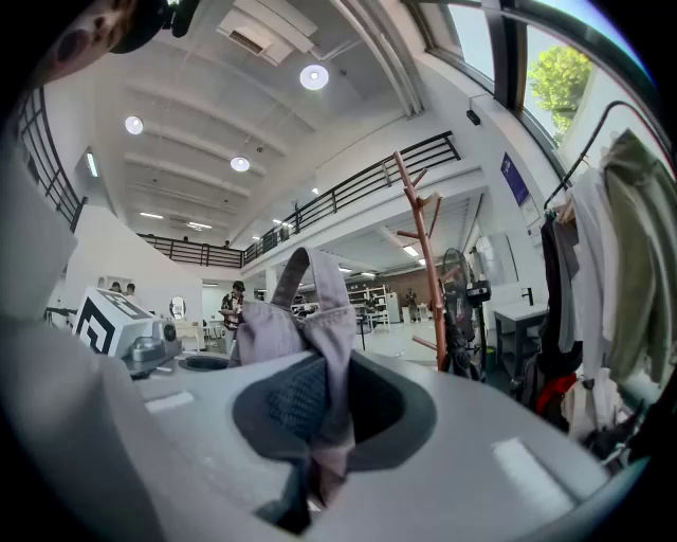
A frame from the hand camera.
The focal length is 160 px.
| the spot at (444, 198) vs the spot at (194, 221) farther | the spot at (194, 221) |
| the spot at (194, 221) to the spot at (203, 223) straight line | 43 cm |
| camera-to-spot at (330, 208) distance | 344 cm |
